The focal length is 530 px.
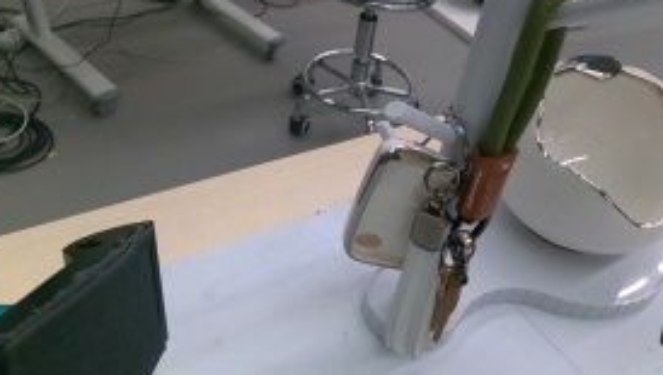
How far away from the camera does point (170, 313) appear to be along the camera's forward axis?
0.29 metres

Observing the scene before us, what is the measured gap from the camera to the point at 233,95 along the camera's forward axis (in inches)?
62.89

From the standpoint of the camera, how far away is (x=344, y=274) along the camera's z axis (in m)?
0.33

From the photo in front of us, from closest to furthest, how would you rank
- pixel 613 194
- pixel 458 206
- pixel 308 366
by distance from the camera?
pixel 458 206, pixel 308 366, pixel 613 194

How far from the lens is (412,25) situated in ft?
6.98

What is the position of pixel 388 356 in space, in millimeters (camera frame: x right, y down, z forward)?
(32, 95, 288)

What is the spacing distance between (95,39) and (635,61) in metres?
2.07

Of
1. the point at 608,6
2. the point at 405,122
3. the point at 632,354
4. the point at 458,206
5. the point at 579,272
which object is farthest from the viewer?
the point at 579,272

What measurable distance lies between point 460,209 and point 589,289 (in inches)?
6.23

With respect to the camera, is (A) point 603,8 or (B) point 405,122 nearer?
(A) point 603,8

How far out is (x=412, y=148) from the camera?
215 millimetres

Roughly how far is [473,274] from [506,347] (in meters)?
0.05

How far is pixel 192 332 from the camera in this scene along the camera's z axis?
287mm

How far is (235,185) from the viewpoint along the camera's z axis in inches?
15.85

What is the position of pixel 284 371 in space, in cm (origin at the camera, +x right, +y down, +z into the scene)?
(-2.5, 9.8, 27.5)

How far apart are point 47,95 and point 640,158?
1532 millimetres

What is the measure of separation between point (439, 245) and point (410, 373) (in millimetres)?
95

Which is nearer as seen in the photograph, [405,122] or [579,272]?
[405,122]

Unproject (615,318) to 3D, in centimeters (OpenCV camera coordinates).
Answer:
(18.3, 8.4, 32.4)

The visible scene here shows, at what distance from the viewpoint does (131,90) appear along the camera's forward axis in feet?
5.11

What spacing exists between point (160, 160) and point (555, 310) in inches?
46.61

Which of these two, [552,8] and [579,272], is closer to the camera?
[552,8]

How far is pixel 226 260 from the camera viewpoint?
327 mm
